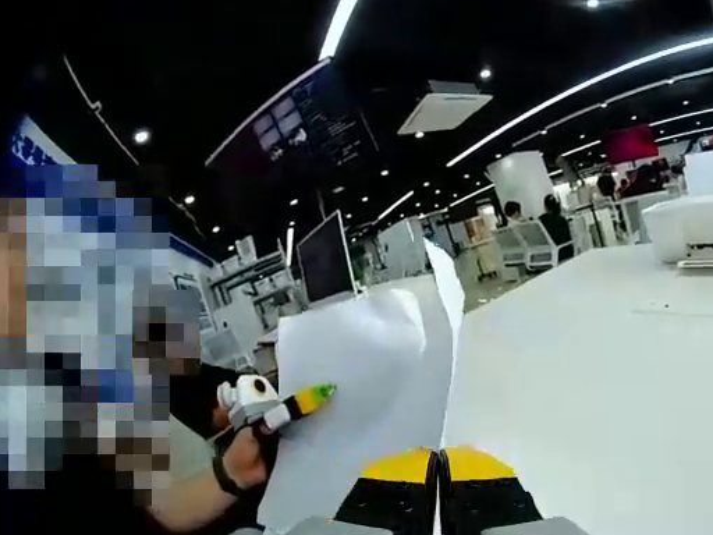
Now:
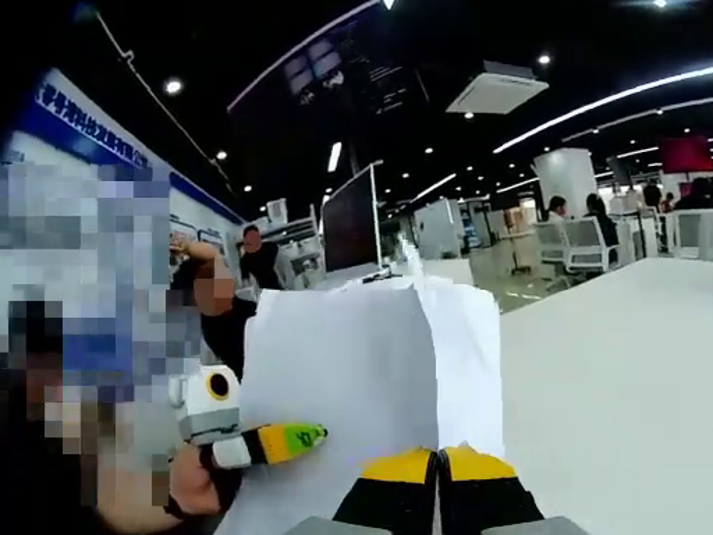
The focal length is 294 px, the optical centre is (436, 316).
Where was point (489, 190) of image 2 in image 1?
[447, 202]
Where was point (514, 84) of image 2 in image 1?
[459, 100]
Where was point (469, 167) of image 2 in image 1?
[426, 183]
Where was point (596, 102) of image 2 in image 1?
[541, 105]
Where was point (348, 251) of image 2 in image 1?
[326, 281]
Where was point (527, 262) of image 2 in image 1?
[492, 268]
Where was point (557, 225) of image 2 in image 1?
[513, 229]
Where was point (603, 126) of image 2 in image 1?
[550, 126]
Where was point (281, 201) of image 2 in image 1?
[249, 238]
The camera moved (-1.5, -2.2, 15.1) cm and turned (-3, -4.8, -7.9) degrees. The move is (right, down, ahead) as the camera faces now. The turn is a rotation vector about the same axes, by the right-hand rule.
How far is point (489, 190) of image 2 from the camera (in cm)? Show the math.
In image 1: (447, 202)
Lens distortion: too large to triangulate
Estimated depth ≈ 496.8 cm
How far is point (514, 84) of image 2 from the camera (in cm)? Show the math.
In image 1: (459, 100)
Lens distortion: too large to triangulate
Estimated depth ≈ 229.0 cm
